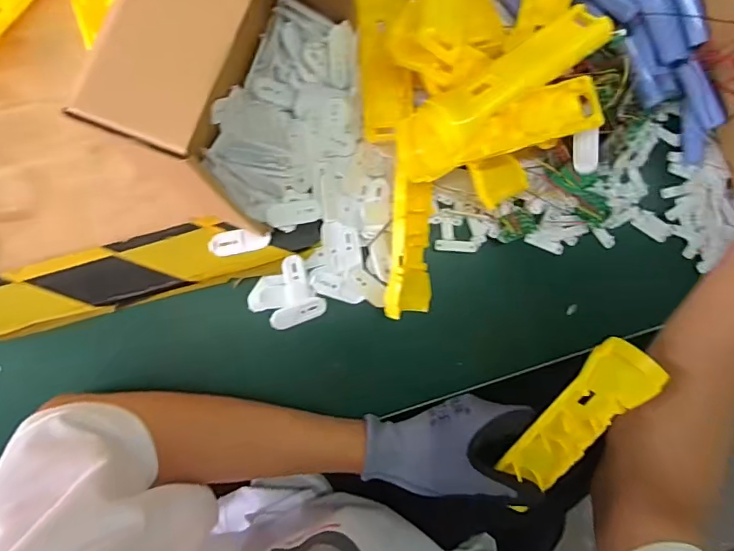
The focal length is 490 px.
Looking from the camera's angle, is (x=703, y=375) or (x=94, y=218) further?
(x=94, y=218)

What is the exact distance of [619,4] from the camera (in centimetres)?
44.0

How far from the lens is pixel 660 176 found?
50.4 centimetres

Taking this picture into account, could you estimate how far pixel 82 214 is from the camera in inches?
16.41

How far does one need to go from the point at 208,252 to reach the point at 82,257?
0.338 feet

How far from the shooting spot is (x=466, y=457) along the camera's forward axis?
1.243ft

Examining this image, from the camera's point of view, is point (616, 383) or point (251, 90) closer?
point (616, 383)

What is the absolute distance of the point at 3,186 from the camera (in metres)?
0.410

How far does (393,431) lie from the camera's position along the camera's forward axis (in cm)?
40.4

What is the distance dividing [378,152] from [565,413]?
266 millimetres

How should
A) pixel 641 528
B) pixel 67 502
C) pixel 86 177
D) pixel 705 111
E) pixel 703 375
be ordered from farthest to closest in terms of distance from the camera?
1. pixel 705 111
2. pixel 86 177
3. pixel 641 528
4. pixel 703 375
5. pixel 67 502

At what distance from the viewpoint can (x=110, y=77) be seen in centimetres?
24.2

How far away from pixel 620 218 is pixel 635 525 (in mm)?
270

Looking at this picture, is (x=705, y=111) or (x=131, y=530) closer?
(x=131, y=530)

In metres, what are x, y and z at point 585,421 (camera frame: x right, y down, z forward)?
(0.164, 0.110, 0.368)

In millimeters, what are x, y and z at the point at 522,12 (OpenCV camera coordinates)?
(136, -230, 429)

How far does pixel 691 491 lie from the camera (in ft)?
1.175

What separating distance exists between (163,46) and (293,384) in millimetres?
471

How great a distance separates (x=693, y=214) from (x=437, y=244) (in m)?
0.261

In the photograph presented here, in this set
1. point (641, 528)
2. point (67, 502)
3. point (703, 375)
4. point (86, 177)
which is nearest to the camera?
point (67, 502)

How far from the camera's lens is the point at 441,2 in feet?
1.266

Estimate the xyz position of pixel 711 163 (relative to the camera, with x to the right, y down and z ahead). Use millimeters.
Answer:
(341, -111, 487)

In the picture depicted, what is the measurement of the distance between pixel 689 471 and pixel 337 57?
42.5 cm
